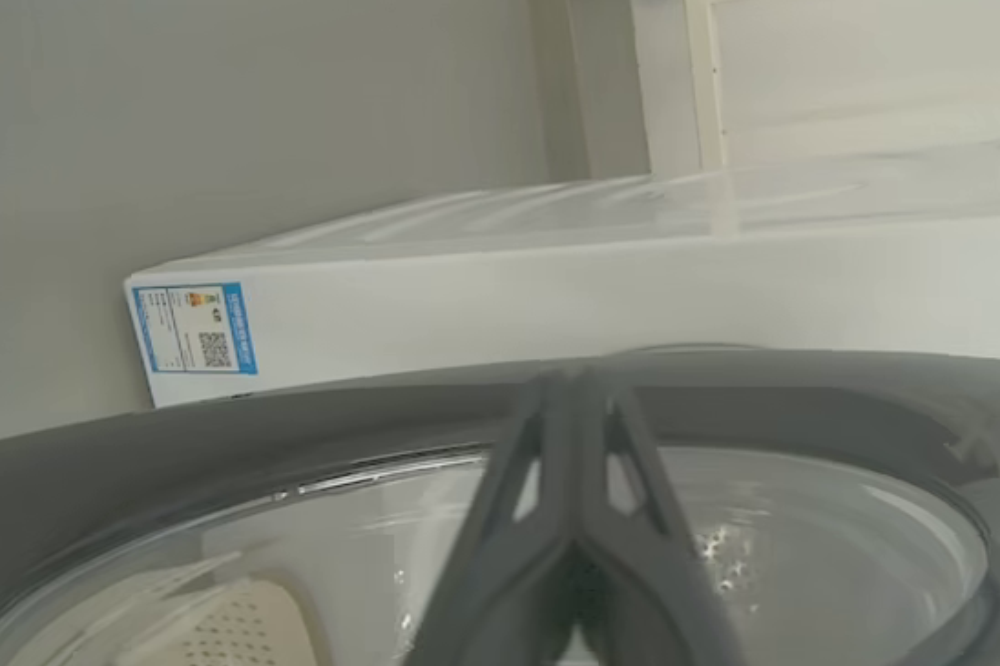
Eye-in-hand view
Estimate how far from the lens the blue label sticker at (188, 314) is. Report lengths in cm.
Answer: Roughly 61cm
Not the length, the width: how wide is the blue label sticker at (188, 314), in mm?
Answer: Roughly 62mm
